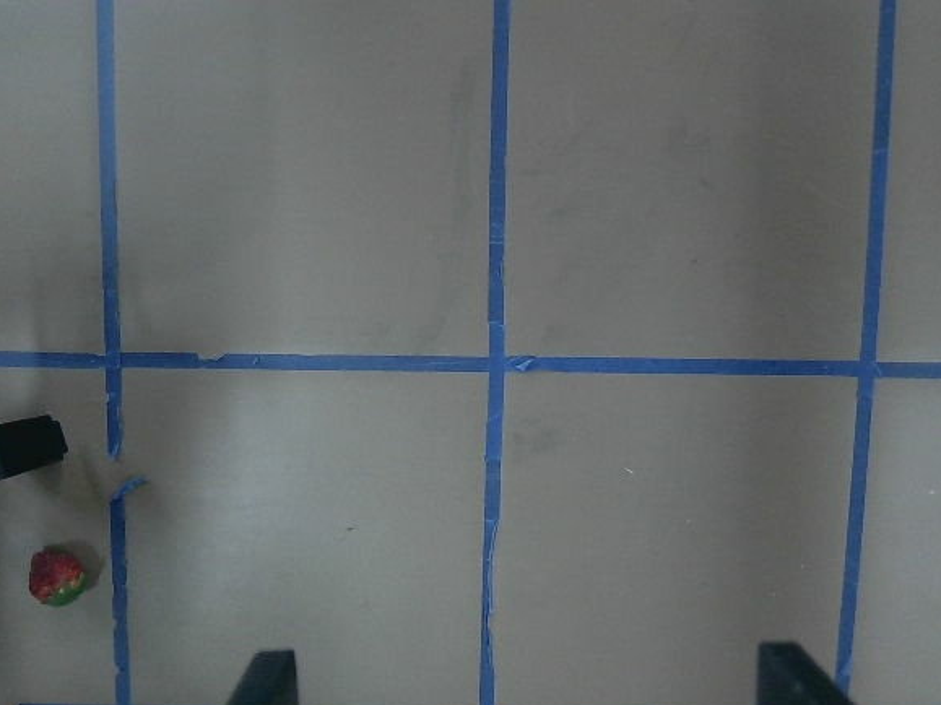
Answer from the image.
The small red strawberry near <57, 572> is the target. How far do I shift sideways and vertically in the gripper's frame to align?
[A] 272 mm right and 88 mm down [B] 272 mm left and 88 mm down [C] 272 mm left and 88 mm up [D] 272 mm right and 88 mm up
B
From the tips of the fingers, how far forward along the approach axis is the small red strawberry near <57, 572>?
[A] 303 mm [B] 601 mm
A
